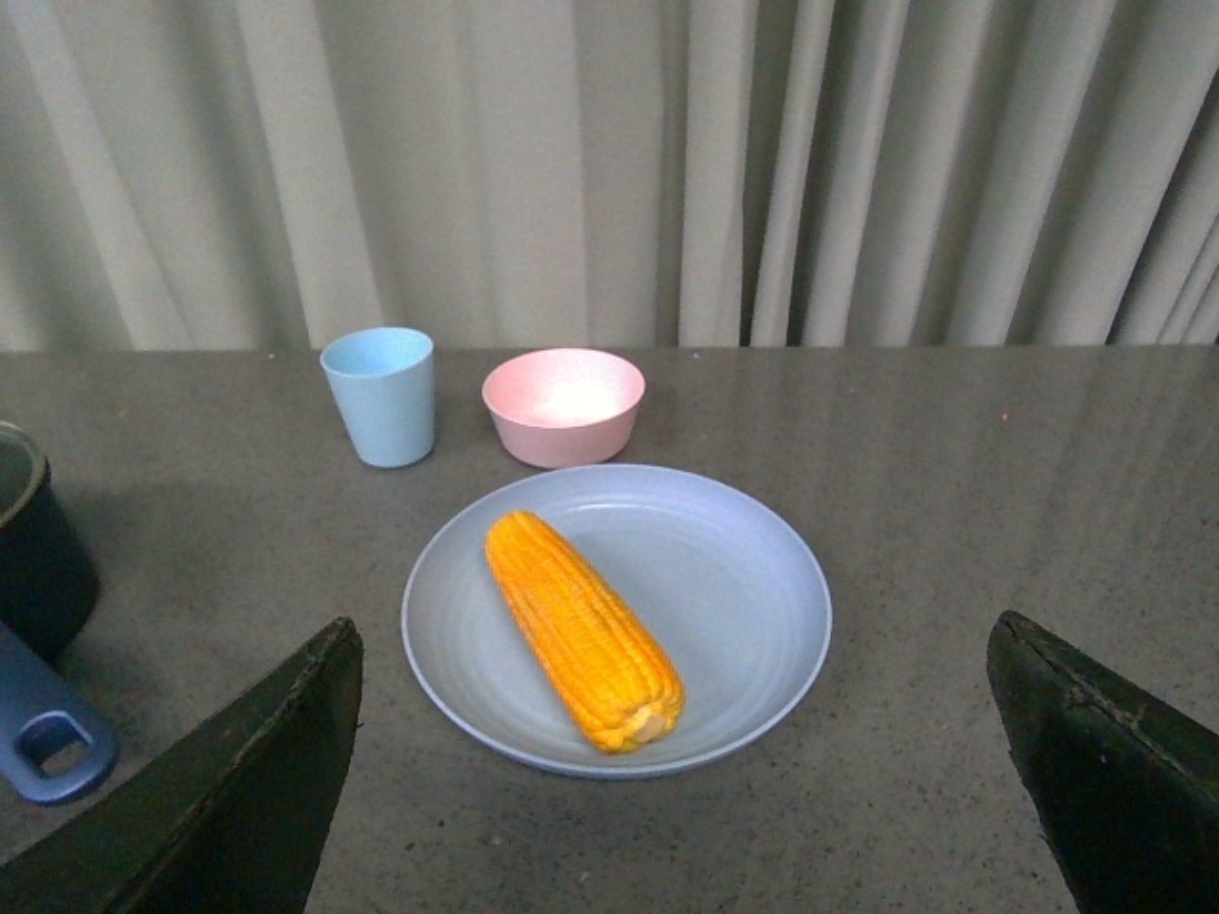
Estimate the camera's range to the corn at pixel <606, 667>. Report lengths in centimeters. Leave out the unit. 33.9
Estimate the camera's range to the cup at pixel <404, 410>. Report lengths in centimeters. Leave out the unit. 52.9
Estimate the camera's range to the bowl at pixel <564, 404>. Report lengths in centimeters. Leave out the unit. 61.4
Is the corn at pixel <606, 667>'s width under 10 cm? yep
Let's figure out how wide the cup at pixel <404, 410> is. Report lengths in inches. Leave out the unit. 2.6
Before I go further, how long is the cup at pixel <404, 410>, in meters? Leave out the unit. 0.105
